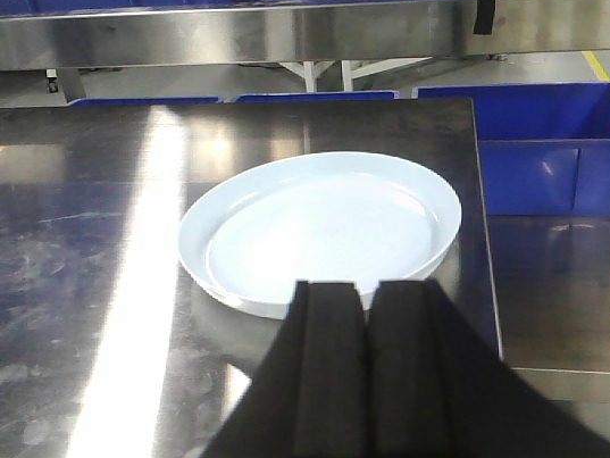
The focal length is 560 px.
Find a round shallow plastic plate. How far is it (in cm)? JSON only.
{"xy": [365, 219], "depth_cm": 39.2}
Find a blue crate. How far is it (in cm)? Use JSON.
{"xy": [566, 149], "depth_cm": 93.0}
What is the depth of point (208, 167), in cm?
48.9
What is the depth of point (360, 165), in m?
0.441
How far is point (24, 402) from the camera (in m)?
0.270
